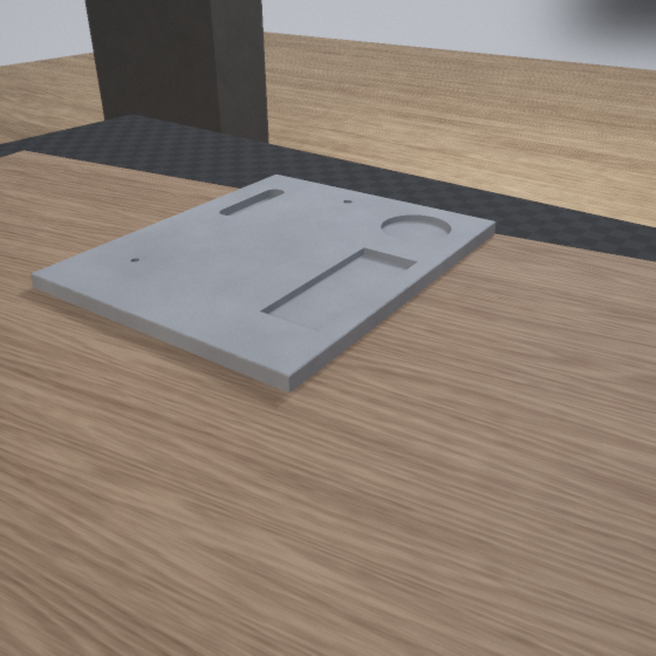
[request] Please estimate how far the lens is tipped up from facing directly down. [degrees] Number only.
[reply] 60
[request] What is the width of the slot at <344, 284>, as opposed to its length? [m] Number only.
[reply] 0.03
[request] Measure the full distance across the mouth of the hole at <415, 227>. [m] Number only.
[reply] 0.04
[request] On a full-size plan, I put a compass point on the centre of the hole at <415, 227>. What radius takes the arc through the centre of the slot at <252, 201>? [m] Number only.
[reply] 0.11
